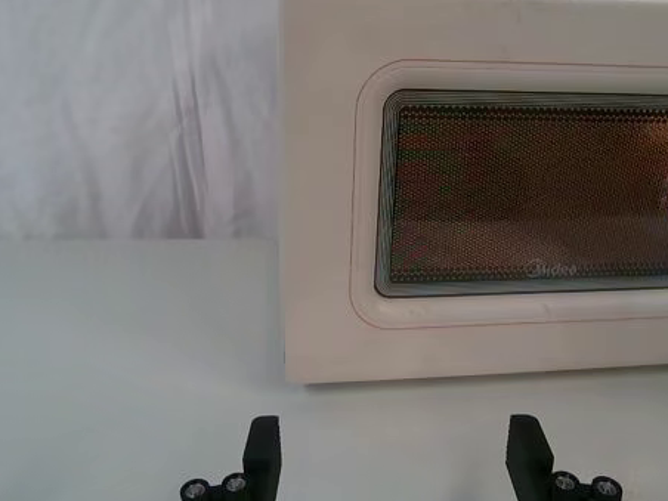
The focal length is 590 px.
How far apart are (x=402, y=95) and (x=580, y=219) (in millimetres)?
143

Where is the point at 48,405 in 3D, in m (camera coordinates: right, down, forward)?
(-0.183, 0.100, 0.385)

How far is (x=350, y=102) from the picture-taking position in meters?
0.300

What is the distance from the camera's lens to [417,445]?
0.346 meters

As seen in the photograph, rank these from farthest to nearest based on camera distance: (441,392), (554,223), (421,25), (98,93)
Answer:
(98,93) > (441,392) > (554,223) > (421,25)

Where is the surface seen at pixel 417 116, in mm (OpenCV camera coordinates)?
(45, -73, 312)

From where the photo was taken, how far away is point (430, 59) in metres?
0.296

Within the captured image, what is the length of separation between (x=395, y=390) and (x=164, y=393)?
0.502 ft

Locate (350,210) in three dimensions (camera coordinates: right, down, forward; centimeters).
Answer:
(1.0, -2.2, 32.7)

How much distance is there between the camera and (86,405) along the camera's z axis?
1.262ft

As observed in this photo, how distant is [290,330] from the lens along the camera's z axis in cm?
35.5

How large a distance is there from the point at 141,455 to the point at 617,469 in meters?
0.272

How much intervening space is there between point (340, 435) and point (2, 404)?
22.0cm

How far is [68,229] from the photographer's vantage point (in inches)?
27.44

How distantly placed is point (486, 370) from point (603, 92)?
188mm

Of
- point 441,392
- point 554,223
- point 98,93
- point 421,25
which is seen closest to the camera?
point 421,25

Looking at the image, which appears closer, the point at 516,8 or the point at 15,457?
the point at 516,8

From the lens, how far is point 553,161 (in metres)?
0.337

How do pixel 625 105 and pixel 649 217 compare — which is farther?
pixel 649 217

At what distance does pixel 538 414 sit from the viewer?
1.215ft

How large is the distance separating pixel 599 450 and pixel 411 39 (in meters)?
0.259

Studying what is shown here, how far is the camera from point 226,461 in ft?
1.109
